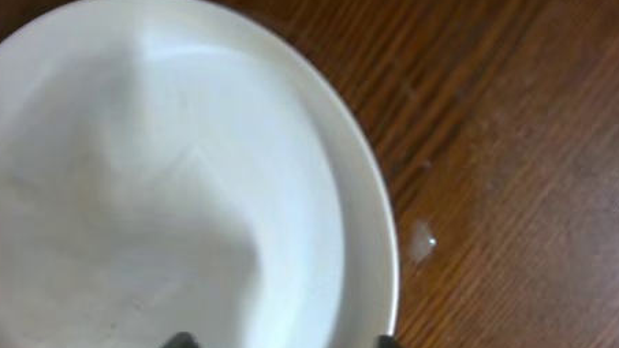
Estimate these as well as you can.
(1) between the spot at pixel (452, 113) and the spot at pixel (36, 251) which is further from camera
Solution: the spot at pixel (36, 251)
(2) How far does the camera sit from the spot at pixel (63, 165)?
Solution: roughly 17.0 centimetres
(3) Under 7 centimetres from the camera, the spot at pixel (55, 189)? Answer yes or no.
Solution: no
